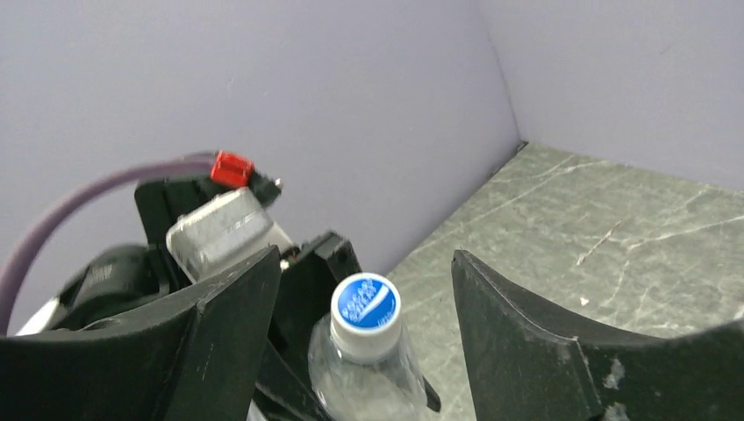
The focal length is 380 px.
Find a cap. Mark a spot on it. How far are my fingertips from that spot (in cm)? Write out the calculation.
Where the fingertips would meet: pixel (364, 256), depth: about 14.9 cm
Cap: pixel (365, 300), depth: about 15.7 cm
Ahead = object depth - fingertip depth = 15.7 - 14.9 = 0.8 cm
Right of the fingertips: about 0.0 cm
Down from the fingertips: about 1.9 cm
Distance = sqrt(ahead^2 + right^2 + down^2) = sqrt(0.8^2 + 0.0^2 + 1.9^2) = 2.1 cm
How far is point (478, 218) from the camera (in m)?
0.761
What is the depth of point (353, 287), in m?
0.161
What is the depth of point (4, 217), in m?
0.483
